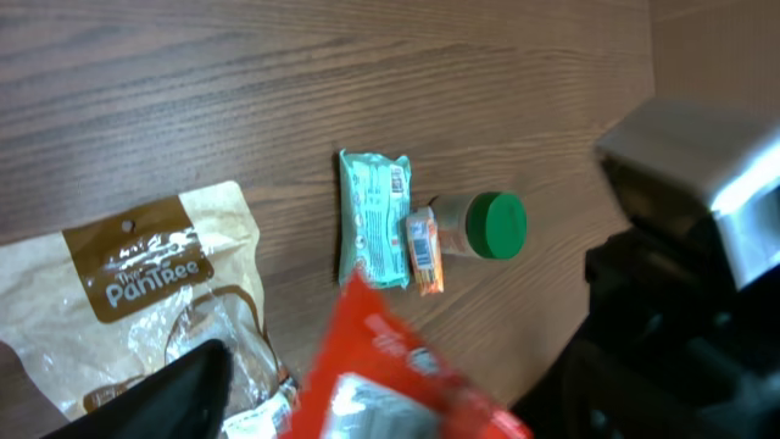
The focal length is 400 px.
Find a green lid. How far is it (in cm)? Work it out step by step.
Pixel: (496, 221)
Edge pixels: (496, 193), (496, 257)
Size in the image = 257 - 193 = 64 px
Actual size ~ 6.0 cm
Distance = focal length * actual size / size in the image = 400 * 6.0 / 64 = 37.5 cm
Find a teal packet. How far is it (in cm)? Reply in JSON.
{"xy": [374, 176], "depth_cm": 36.5}
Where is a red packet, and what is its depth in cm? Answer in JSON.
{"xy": [385, 390], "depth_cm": 7.7}
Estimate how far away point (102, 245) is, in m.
0.247
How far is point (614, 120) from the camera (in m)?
0.711
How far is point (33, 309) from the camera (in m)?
0.223
